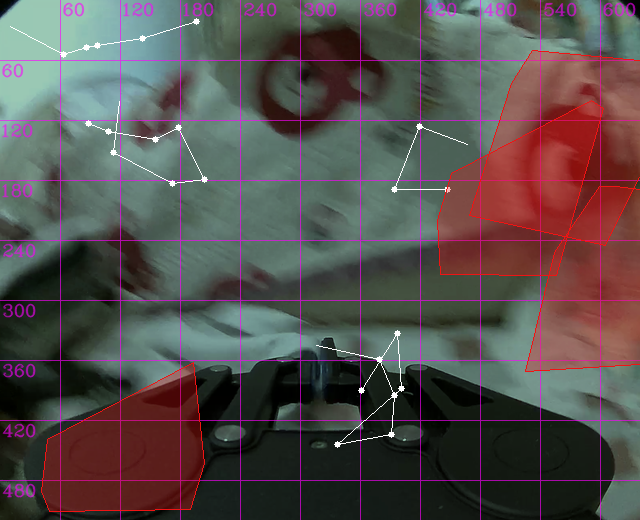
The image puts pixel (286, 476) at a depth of 43 mm.
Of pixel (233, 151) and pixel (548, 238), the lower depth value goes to pixel (548, 238).
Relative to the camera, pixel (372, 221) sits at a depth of 497 mm.
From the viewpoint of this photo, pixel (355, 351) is 500 mm away.
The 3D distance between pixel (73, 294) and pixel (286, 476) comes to 699 mm.
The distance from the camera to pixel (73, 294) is 491 mm.
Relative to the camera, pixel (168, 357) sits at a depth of 525 mm.
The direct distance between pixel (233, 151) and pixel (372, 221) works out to 282 mm.
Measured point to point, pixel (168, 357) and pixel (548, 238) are 746 mm apart.
